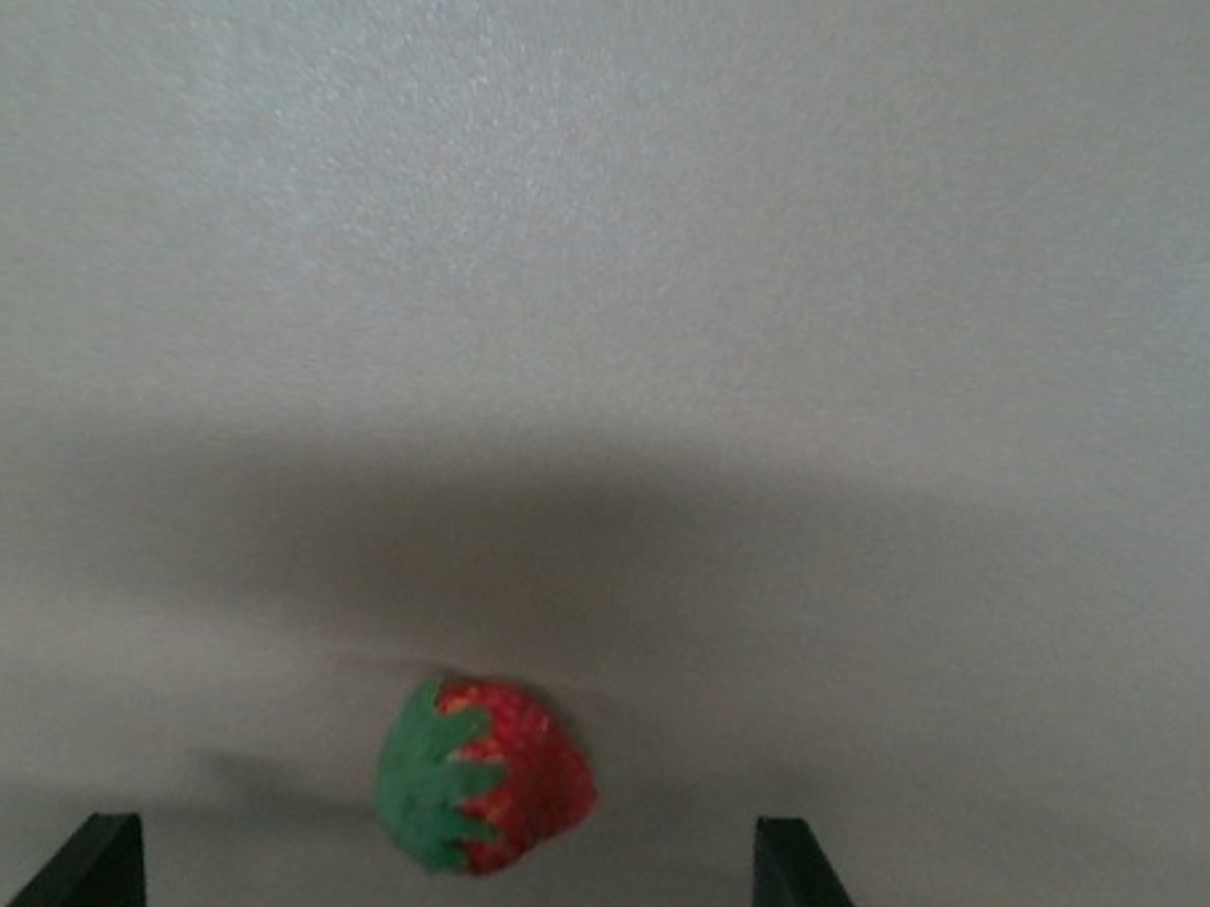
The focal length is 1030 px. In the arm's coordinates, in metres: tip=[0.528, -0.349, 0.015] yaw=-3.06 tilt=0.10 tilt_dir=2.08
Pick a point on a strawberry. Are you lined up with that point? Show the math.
Strawberry: pixel (482, 775)
Spot straight below the gripper: (451, 840)
Offset right in the image ≈ 0.005 m
Offset up in the image ≈ 0.011 m
Image right, in the arm's axes = (cos(yaw), sin(yaw)) = (cos(-3.06), sin(-3.06)) = (-0.997, -0.082)
Image up, in the arm's axes = (-sin(yaw), cos(yaw)) = (0.082, -0.997)
Move = offset right * image right + offset up * image up = 0.005 * (-0.997, -0.082) + 0.011 * (0.082, -0.997) = (-0.004, -0.011) m
Target = tip + move = (0.528, -0.349) + (-0.004, -0.011) = (0.524, -0.360) m
Length of the move = sqrt((-0.004)^2 + (-0.011)^2) = 0.012 m
Lined up (within 0.02 m)? 0.012 < 0.02, so yes
